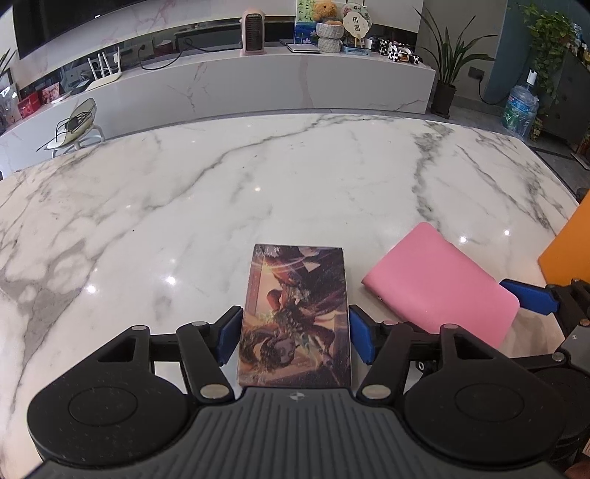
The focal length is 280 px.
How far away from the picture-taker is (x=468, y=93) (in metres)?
1.60

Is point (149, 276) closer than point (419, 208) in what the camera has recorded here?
Yes

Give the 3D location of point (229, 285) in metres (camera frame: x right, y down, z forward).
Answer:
(-0.046, 0.027, 0.184)

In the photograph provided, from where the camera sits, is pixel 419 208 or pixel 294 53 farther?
pixel 294 53

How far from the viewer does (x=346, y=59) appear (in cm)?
112.5

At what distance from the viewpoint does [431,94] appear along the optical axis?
4.834ft

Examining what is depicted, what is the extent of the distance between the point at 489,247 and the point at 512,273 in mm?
36

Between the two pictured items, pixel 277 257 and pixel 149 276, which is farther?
pixel 149 276

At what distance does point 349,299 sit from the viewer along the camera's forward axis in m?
0.18

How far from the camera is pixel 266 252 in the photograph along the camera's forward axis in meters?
0.16

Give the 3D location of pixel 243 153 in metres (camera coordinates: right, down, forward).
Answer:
(-0.058, -0.103, 0.288)

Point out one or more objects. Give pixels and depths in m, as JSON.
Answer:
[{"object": "dark illustrated card box", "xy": [295, 313], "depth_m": 0.138}, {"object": "long white counter", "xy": [257, 85], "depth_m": 1.171}, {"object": "marble table", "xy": [257, 184], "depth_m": 0.254}]

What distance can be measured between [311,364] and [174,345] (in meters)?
0.06

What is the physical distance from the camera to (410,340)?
89 mm

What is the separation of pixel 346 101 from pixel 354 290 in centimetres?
142.0

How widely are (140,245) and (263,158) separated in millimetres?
155

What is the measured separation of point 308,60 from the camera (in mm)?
1111

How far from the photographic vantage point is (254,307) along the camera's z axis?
140 mm
